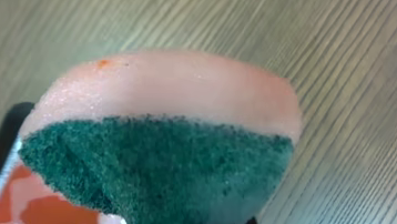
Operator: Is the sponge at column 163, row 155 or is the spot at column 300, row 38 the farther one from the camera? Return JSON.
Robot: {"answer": "spot at column 300, row 38"}
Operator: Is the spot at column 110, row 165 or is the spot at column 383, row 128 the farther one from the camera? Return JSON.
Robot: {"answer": "spot at column 383, row 128"}
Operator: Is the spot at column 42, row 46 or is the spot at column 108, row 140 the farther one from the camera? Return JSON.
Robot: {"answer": "spot at column 42, row 46"}
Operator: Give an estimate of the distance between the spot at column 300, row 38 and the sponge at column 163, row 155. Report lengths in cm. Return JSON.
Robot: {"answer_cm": 34.6}
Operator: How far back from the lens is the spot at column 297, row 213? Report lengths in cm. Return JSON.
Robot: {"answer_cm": 37.2}
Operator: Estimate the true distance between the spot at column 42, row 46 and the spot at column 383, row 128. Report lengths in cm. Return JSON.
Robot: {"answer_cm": 36.9}
